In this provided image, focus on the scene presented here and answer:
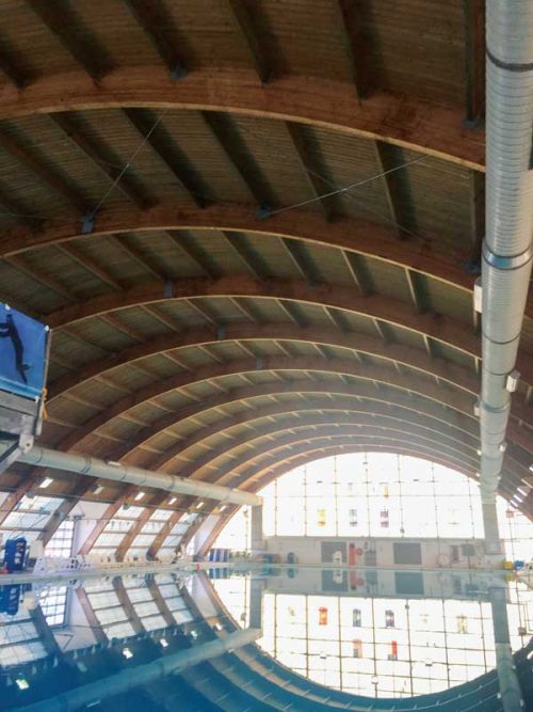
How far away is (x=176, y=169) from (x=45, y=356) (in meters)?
7.17

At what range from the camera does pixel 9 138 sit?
15047 mm

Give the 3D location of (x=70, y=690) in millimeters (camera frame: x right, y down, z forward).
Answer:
(-3348, 5711, 10203)

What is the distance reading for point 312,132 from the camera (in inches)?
545

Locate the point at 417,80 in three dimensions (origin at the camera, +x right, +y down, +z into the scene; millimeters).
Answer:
(2762, -5036, 10914)

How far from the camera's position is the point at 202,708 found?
31.2 feet

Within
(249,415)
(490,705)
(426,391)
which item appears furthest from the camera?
(249,415)

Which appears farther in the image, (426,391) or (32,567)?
(32,567)

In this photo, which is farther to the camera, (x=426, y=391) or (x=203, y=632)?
(x=426, y=391)

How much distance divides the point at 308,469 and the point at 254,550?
10446mm

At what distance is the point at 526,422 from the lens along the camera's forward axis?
24766 mm

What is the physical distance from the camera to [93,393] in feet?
110

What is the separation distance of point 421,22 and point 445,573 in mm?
52744

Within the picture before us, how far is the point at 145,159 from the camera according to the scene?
15.9 meters

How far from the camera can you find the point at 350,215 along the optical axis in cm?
1683

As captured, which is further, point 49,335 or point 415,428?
point 415,428

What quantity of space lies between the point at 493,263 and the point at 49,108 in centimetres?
940

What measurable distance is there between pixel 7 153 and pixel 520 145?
13.0m

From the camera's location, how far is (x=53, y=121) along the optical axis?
1442 centimetres

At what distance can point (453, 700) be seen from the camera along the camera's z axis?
11008mm

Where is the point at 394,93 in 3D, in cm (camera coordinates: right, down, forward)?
(240, -489, 1112)

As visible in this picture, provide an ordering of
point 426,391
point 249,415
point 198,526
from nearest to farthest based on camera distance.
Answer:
point 426,391 < point 249,415 < point 198,526

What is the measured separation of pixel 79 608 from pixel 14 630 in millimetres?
6142
